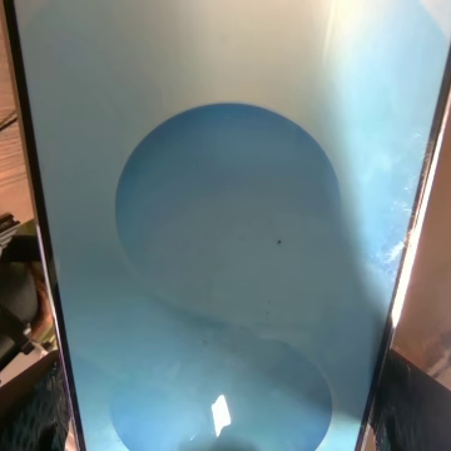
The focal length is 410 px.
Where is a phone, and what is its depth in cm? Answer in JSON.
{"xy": [233, 118], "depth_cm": 7.1}
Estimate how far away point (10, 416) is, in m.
0.068
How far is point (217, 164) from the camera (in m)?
0.074
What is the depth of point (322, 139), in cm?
7.2
